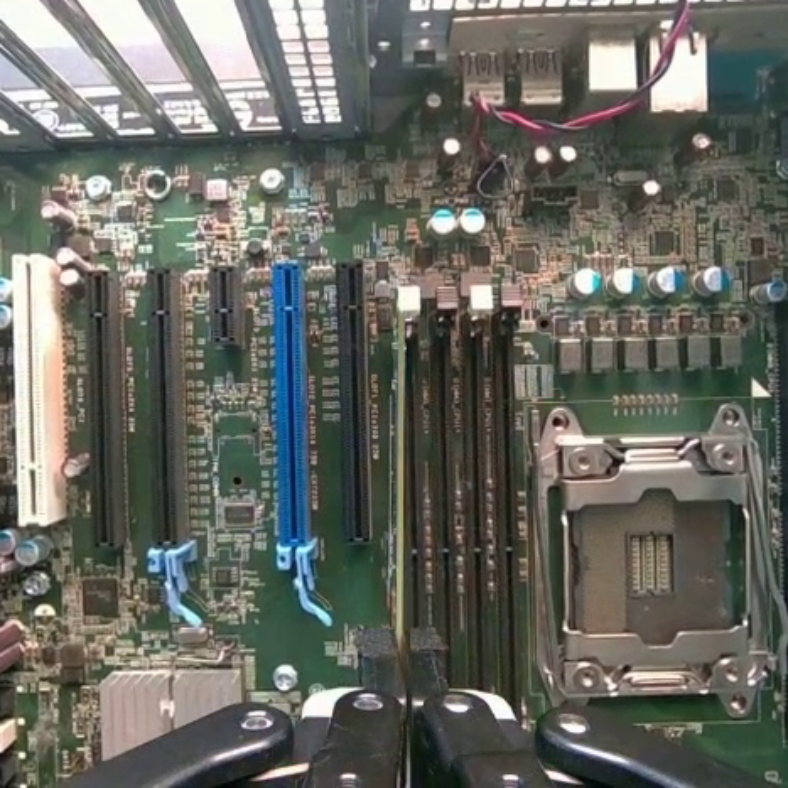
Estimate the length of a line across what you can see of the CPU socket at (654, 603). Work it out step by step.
Actual span ≈ 8.3 cm
Edges: (651, 437), (656, 694)
Span in the image = √((656 - 651)² + (694 - 437)²) = 257 px
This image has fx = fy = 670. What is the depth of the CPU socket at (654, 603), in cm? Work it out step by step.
Depth = focal length × actual span / span in the image = 670 × 8.3 / 257 = 21.6 cm
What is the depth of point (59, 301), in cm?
21.9
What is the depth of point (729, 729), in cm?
21.9
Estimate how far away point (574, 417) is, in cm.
21.9
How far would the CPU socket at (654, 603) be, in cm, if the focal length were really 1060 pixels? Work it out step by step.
Depth = focal length × actual span / span in the image = 1060 × 8.3 / 257 = 34.2 cm
